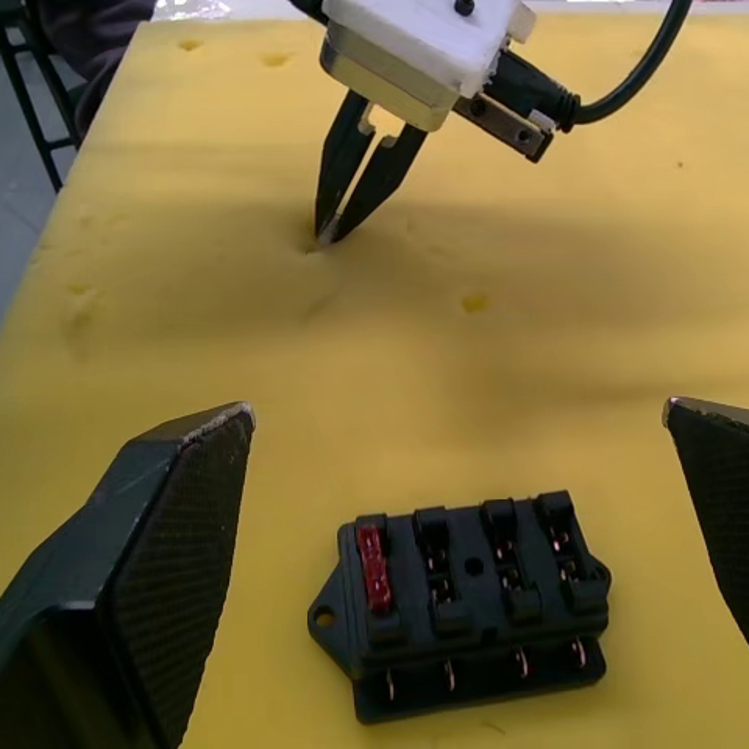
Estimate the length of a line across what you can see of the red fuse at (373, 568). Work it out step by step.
Real span ≈ 2.0 cm
Endpoints: (366, 527), (382, 614)
Apparent span = sqrt((382 - 366)^2 + (614 - 527)^2) = 88 px
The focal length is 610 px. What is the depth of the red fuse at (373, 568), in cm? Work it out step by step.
Depth = focal length * real span / apparent span = 610 * 2.0 / 88 = 13.9 cm
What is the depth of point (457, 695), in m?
0.15
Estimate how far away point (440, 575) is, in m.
0.15
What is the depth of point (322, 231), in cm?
26.9
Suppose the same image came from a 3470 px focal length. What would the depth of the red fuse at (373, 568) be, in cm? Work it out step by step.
Depth = focal length * real span / apparent span = 3470 * 2.0 / 88 = 78.9 cm
